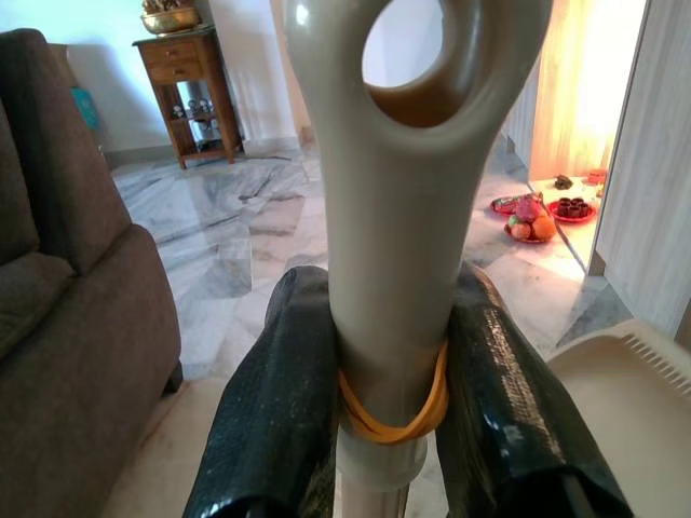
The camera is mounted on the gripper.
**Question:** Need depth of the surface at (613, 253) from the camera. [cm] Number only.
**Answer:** 111.5

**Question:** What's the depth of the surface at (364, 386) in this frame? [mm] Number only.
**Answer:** 74

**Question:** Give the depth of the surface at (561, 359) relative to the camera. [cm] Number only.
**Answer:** 45.9

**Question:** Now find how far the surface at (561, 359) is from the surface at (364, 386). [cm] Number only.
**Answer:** 45.1

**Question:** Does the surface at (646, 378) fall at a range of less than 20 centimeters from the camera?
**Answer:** no

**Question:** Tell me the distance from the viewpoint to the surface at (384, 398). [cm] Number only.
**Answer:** 7.5

